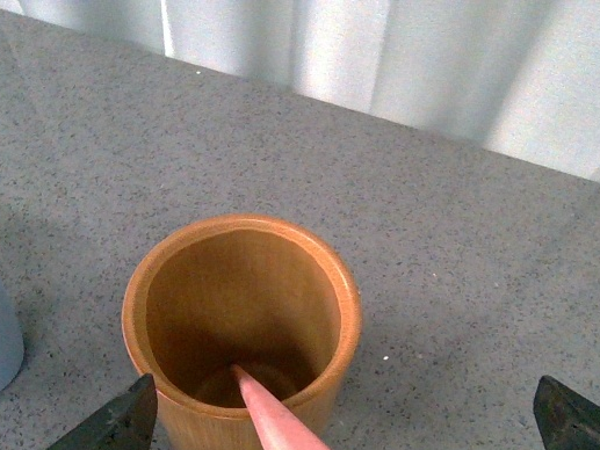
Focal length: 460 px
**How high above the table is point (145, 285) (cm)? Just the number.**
12.0

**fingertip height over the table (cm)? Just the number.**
16.0

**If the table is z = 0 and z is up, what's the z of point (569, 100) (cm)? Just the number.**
6.3

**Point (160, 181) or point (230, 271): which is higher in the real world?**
point (230, 271)

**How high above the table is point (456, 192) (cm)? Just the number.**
0.0

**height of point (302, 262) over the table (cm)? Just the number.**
11.6

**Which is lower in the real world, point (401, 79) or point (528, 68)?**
point (401, 79)

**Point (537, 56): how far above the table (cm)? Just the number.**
8.8

